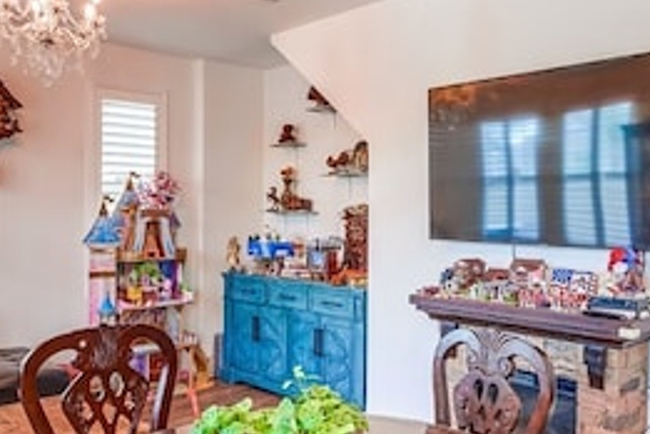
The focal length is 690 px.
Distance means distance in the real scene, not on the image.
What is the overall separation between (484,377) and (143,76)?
15.6 feet

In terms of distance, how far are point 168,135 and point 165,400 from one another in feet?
13.5

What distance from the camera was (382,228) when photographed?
4515 mm

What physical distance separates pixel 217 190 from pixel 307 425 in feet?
16.5

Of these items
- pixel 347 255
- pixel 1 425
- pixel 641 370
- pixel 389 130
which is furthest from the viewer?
pixel 347 255

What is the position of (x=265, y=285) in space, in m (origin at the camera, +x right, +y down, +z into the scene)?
(-0.45, 0.56, 5.80)

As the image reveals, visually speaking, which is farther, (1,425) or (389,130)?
(389,130)

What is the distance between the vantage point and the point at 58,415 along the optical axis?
3672 millimetres

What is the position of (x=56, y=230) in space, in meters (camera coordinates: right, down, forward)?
(-2.07, 0.10, 5.75)

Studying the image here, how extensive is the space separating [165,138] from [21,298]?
174 centimetres

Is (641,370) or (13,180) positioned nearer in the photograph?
(641,370)

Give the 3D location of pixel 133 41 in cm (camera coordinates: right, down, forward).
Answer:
(-152, -145, 584)

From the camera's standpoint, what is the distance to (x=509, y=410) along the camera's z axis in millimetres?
2171

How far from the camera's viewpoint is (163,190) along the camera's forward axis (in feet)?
18.9

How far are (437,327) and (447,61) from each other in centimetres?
159

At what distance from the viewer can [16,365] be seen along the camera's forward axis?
472cm

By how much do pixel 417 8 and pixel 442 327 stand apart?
1.96 m

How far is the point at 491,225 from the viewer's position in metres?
3.65

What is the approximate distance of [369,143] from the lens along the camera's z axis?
460 cm

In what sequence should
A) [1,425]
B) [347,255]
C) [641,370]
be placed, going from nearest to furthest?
1. [641,370]
2. [1,425]
3. [347,255]

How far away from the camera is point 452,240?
3947 millimetres

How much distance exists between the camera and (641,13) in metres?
3.03

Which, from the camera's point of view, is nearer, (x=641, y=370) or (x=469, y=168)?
(x=641, y=370)
